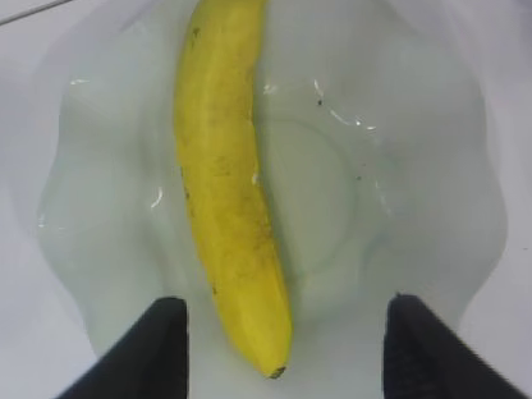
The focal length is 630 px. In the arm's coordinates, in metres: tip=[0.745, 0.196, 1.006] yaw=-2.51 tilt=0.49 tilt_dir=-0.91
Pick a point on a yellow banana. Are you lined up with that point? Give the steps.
Yellow banana: at (229, 173)
Where the gripper would land: (284, 289)
Offset right in the image ~ -0.028 m
Offset up in the image ~ 0.056 m
Image right, in the arm's axes = (cos(yaw), sin(yaw)) = (cos(-2.51), sin(-2.51)) = (-0.807, -0.590)
Image up, in the arm's axes = (-sin(yaw), cos(yaw)) = (0.590, -0.807)
Move = offset right * image right + offset up * image up = -0.028 * (-0.807, -0.590) + 0.056 * (0.590, -0.807) = (0.056, -0.029) m
Goal = tip + move = (0.745, 0.196) + (0.056, -0.029) = (0.801, 0.167) m
Length of the move = sqrt(0.056**2 + (-0.029)**2) = 0.063 m
Lined up (within 0.02 m)? 0.063 >= 0.02, so no
